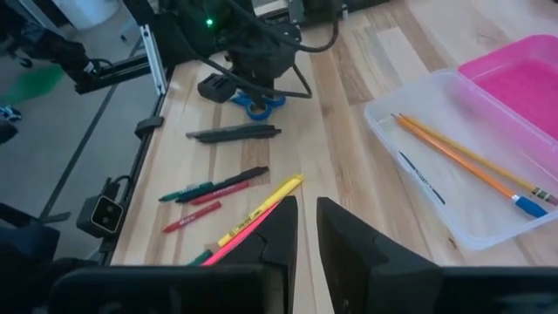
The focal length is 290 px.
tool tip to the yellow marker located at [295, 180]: 0.264 metres.
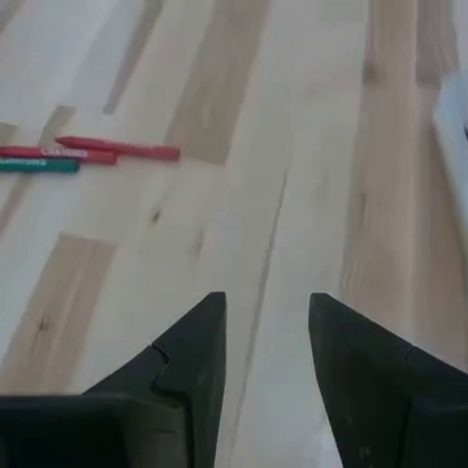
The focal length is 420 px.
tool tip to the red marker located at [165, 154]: 0.206 metres.
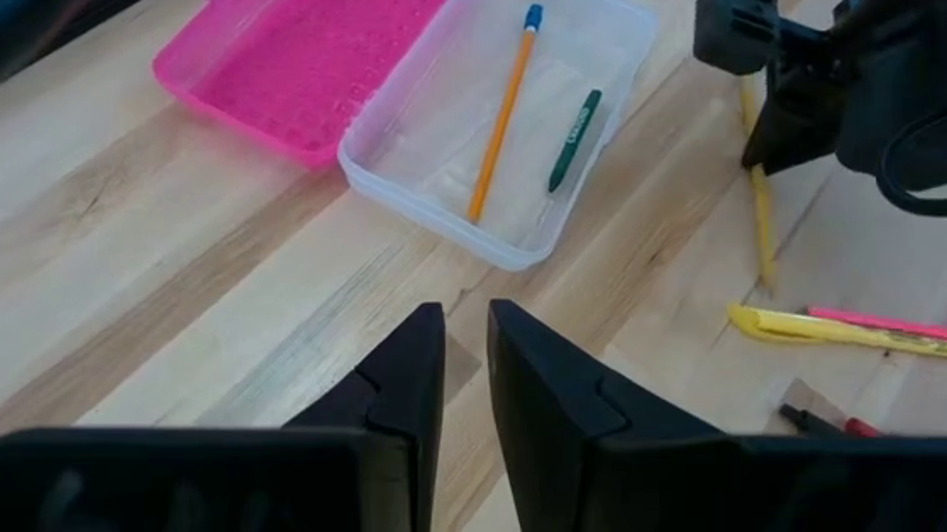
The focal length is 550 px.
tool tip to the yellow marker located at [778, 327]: 0.278 metres.
